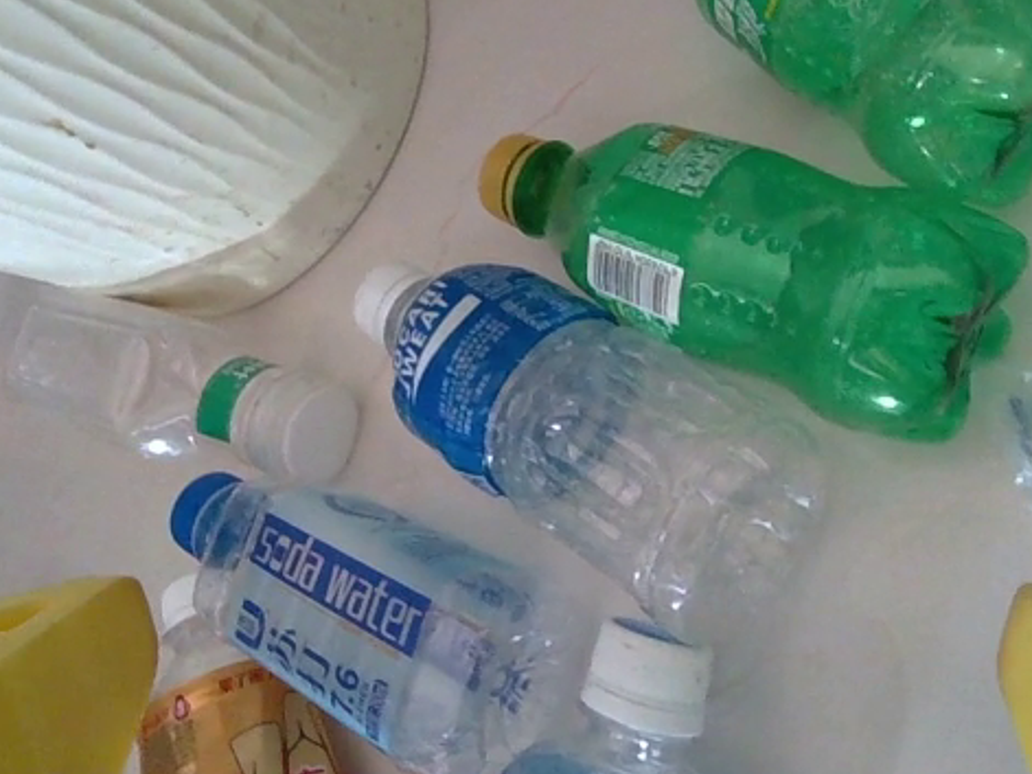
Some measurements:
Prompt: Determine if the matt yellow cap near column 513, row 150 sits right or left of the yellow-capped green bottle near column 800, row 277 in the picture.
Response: left

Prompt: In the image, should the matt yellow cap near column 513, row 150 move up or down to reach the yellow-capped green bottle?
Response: down

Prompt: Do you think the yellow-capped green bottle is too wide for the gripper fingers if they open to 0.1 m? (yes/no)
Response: no

